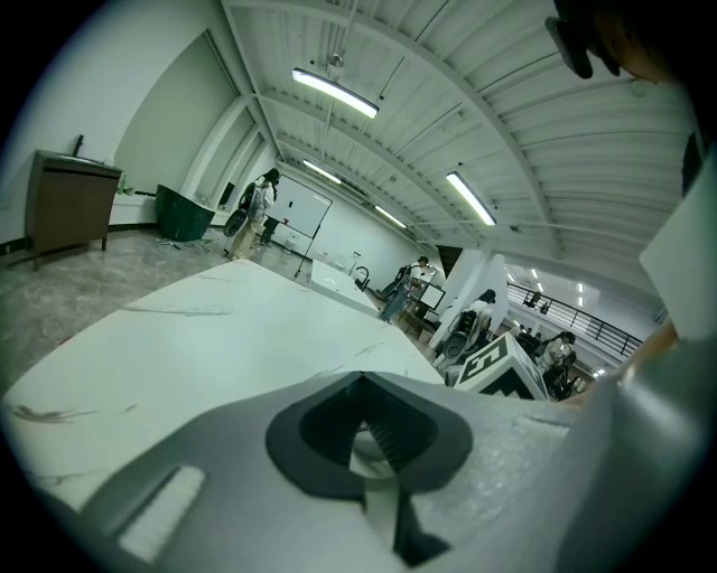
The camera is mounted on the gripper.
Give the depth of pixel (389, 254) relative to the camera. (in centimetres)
476 cm
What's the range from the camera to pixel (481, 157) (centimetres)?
157 cm
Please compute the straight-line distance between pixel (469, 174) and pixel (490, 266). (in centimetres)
228 cm
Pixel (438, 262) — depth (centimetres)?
461 cm
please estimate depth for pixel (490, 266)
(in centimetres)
333 cm
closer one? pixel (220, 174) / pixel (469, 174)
Pixel (469, 174)
